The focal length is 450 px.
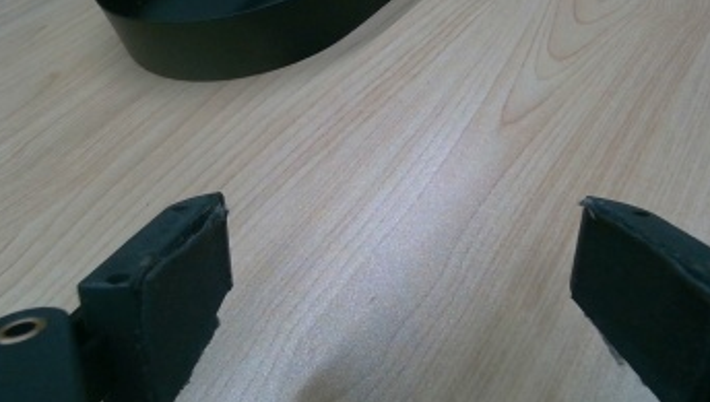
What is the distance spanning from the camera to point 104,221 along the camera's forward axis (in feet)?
0.534

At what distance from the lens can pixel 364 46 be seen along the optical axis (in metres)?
0.210

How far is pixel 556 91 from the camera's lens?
0.565ft

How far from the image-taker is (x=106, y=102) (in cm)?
21.1

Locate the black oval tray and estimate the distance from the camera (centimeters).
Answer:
(230, 44), 19.4 centimeters

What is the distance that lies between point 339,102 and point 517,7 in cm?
10.2

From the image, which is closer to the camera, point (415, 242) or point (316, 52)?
point (415, 242)

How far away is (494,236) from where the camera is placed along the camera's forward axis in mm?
137

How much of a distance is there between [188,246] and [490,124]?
4.93 inches

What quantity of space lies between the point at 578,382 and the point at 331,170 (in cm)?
10.0

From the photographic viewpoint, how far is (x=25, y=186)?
0.593 feet

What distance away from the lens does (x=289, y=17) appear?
193 mm

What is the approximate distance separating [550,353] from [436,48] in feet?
0.456

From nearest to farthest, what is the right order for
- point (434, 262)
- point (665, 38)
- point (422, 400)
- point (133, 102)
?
point (422, 400) < point (434, 262) < point (665, 38) < point (133, 102)

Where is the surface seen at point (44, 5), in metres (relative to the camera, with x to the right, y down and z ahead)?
(-0.205, -0.130, 0.290)

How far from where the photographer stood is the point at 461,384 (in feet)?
0.366

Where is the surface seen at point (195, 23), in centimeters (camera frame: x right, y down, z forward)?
(-6.8, -7.5, 18.8)

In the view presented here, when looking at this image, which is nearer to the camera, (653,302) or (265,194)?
(653,302)
